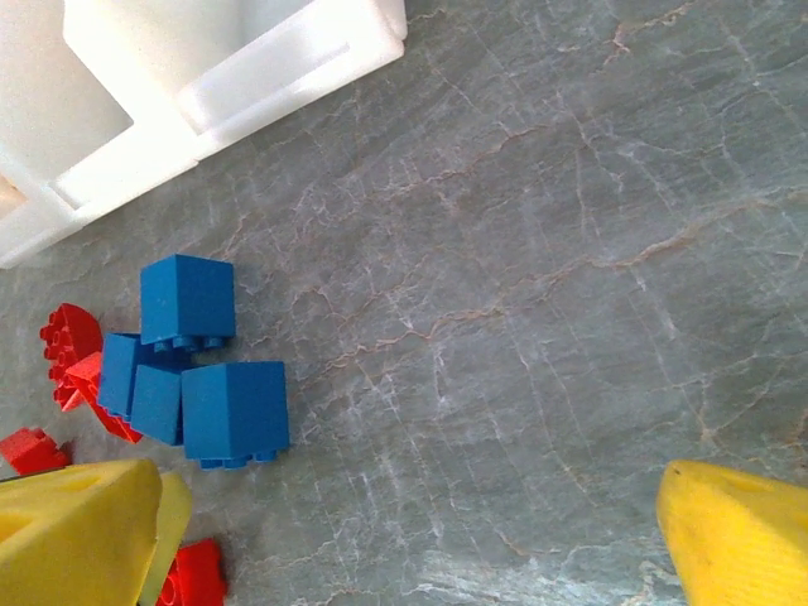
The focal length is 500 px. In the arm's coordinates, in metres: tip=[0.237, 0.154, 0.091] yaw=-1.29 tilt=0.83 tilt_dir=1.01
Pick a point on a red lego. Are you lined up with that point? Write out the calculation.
Red lego: pixel (29, 451)
Where the gripper would land, going straight down: (553, 435)
Error right in the picture ≈ -0.329 m
Error up in the picture ≈ -0.034 m
Picture right, in the arm's axes = (cos(yaw), sin(yaw)) = (cos(-1.29), sin(-1.29)) = (0.277, -0.961)
Picture up, in the arm's axes = (-sin(yaw), cos(yaw)) = (0.961, 0.277)
Move = error right × picture right + error up × picture up = -0.329 × (0.277, -0.961) + (-0.034) × (0.961, 0.277) = (-0.124, 0.307) m
Target = tip + move = (0.237, 0.154) + (-0.124, 0.307) = (0.113, 0.461) m
Distance to move = √((-0.124)² + 0.307²) = 0.331 m
Lined up (within 0.02 m)? 0.331 ≥ 0.02, so no
